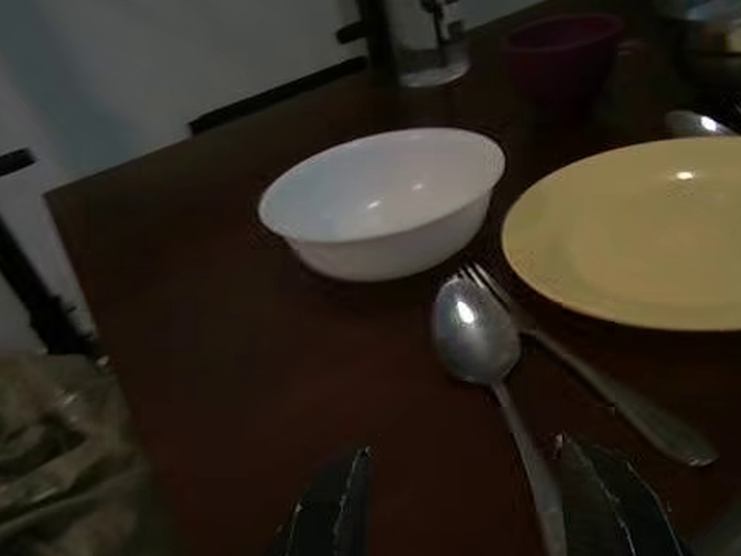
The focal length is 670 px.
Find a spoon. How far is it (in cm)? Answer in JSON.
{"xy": [684, 122], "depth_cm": 45.6}
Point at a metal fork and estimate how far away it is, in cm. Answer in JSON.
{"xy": [672, 437], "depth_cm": 27.2}
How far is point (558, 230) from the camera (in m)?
0.395
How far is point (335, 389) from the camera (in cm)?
33.9
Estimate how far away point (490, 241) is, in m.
0.416
